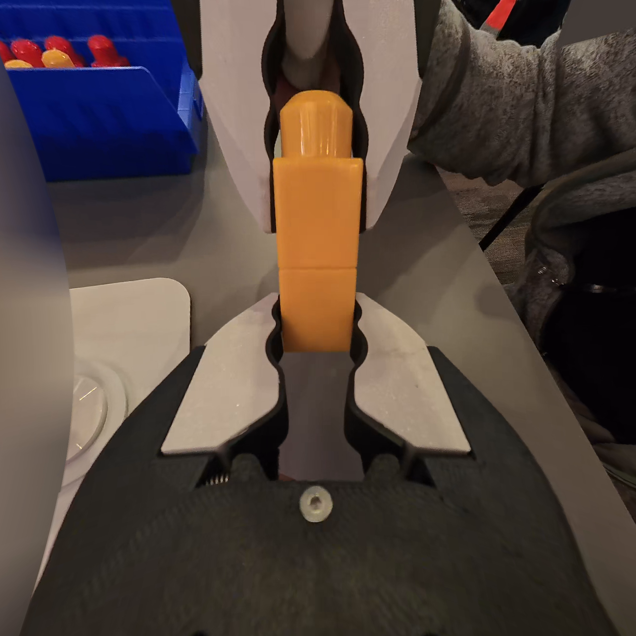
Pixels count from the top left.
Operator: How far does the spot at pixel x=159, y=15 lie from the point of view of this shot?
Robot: 32.3 cm
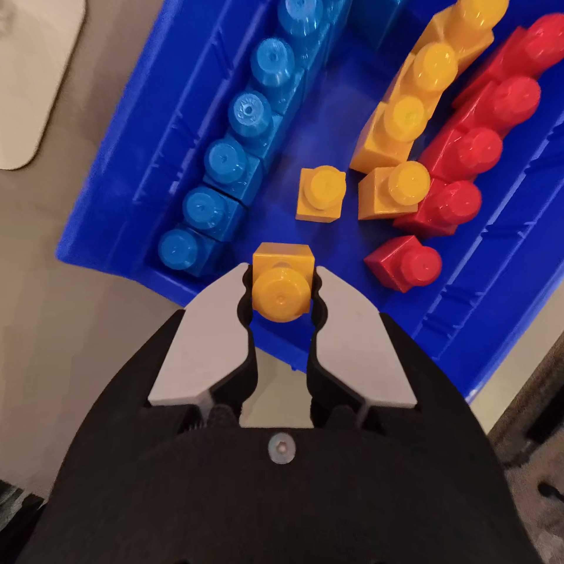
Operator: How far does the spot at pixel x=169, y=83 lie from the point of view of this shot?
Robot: 11.5 cm
